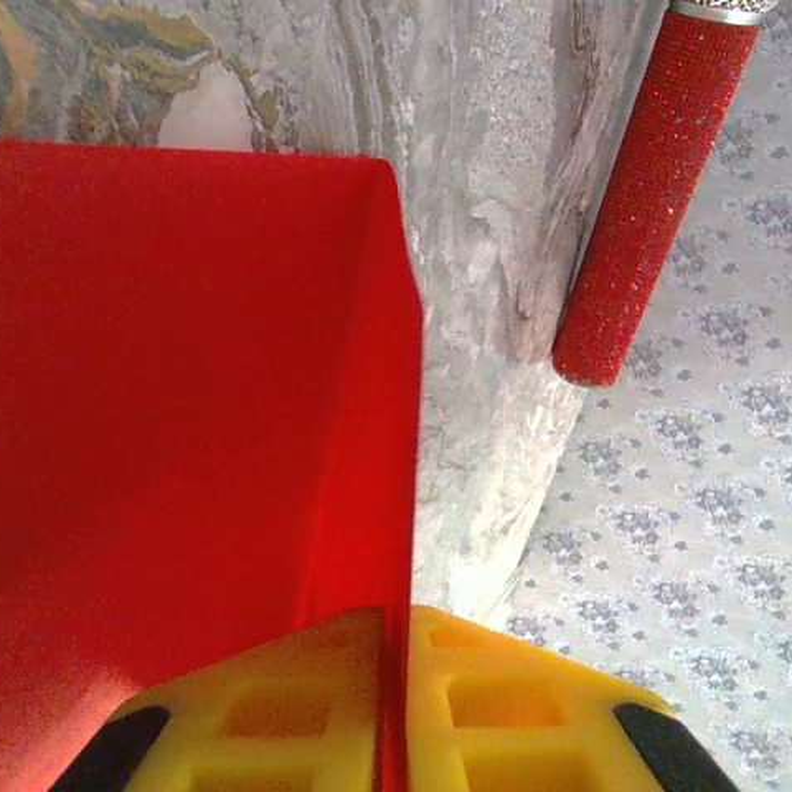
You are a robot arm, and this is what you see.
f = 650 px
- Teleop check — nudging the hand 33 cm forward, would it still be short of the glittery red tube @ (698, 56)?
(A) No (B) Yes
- A
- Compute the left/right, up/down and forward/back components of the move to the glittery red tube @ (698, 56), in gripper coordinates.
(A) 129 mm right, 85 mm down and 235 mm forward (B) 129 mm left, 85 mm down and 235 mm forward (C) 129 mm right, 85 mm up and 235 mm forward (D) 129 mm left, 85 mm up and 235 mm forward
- C
